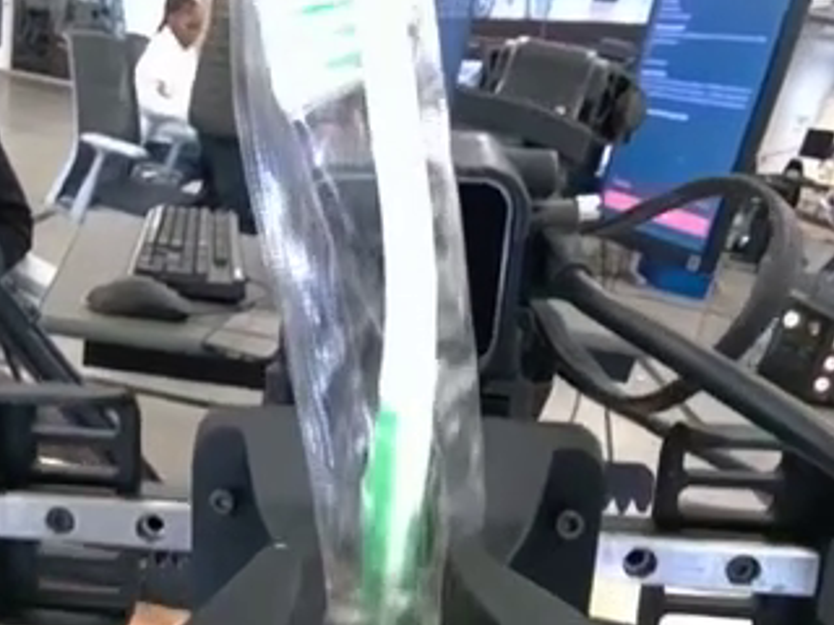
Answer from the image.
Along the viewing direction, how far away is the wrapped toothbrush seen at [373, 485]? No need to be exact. ~10cm.
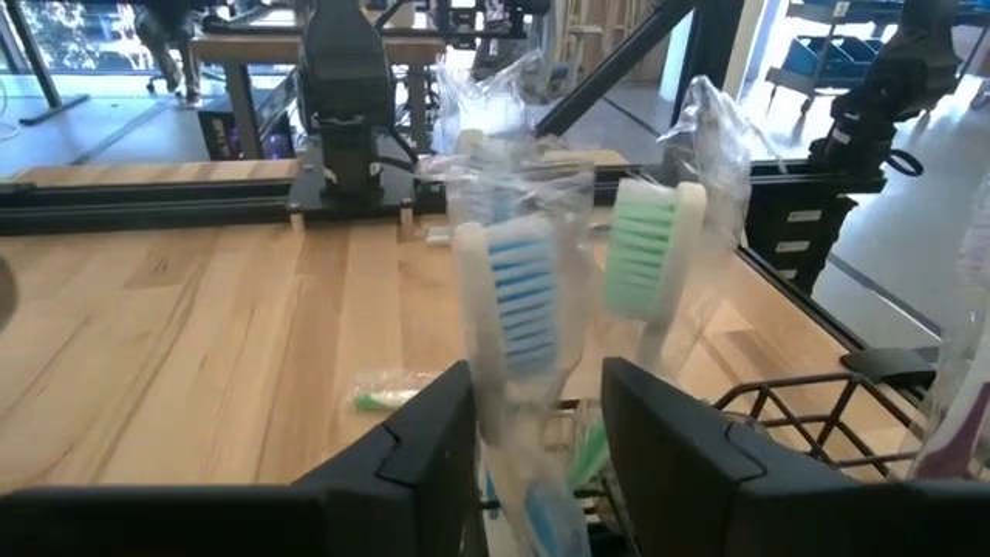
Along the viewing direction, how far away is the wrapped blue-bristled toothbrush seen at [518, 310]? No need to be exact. ~10cm.
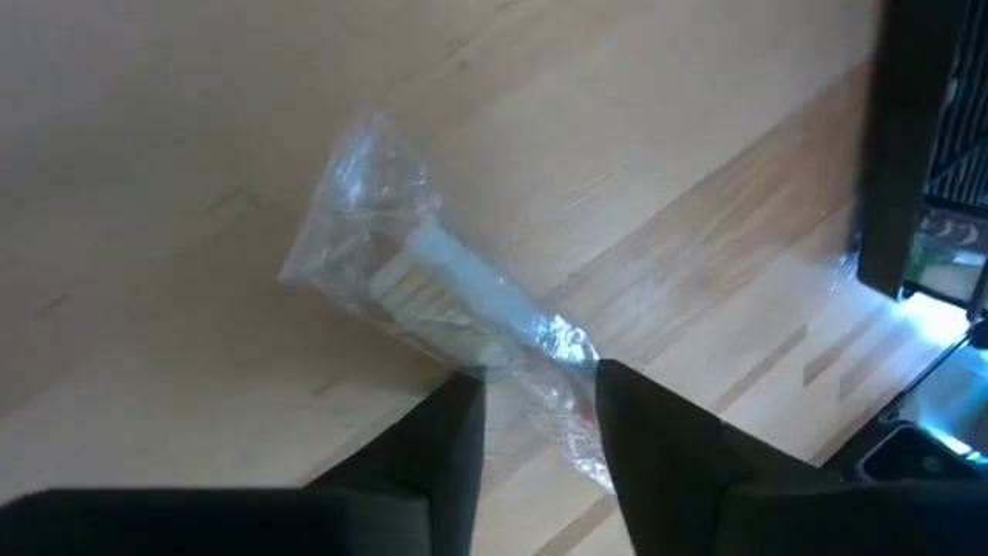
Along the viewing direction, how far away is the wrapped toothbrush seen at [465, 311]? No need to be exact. ~10cm.
